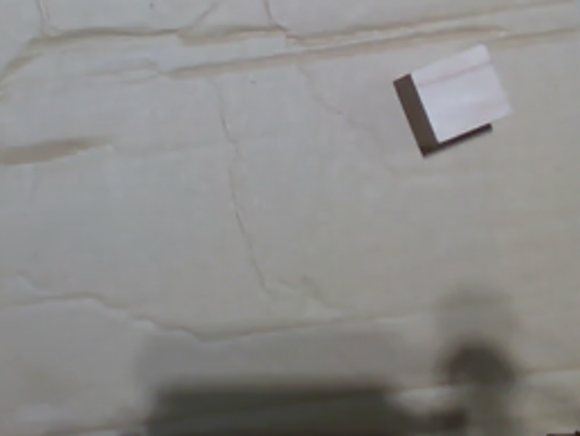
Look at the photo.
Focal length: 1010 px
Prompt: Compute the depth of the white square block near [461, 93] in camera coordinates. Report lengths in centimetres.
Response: 38.9 centimetres

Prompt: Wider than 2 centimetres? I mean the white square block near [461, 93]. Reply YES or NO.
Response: YES

